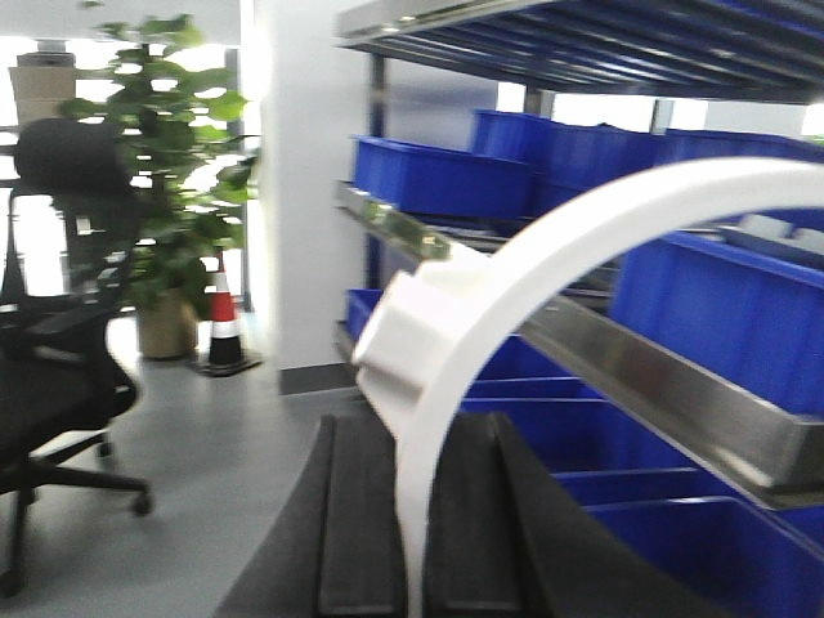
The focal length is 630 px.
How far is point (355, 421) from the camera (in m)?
0.103
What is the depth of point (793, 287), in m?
0.694
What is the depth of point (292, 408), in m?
2.745
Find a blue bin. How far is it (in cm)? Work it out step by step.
Location: (719, 303)
Edge pixels: (713, 370), (748, 250)
Apparent size = sqrt((748 - 713)^2 + (370 - 250)^2) = 125 px
Real size ≈ 14.9 cm
Depth = focal length * real size / apparent size = 630 * 14.9 / 125 = 75.1 cm
